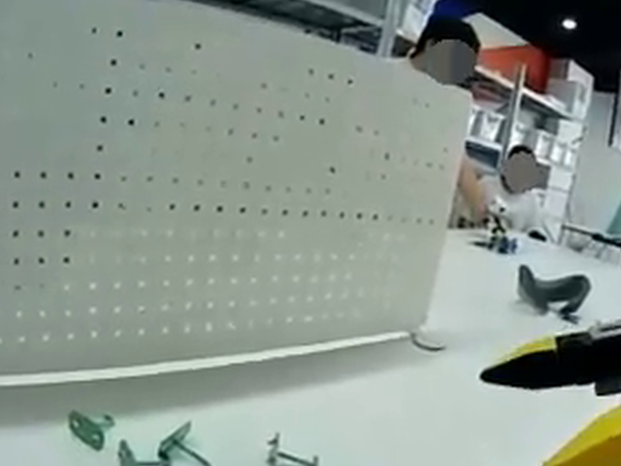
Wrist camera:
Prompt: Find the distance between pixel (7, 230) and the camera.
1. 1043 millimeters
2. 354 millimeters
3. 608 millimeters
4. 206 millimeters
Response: 2. 354 millimeters

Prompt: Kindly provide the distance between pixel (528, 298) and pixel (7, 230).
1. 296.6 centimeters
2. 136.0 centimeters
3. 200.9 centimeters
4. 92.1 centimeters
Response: 4. 92.1 centimeters

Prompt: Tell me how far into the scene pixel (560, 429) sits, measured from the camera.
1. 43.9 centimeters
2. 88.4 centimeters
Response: 1. 43.9 centimeters

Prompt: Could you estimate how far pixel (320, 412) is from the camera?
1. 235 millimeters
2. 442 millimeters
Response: 2. 442 millimeters

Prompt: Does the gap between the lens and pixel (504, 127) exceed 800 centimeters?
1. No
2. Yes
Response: 1. No

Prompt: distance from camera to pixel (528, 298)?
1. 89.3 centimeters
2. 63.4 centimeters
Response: 1. 89.3 centimeters

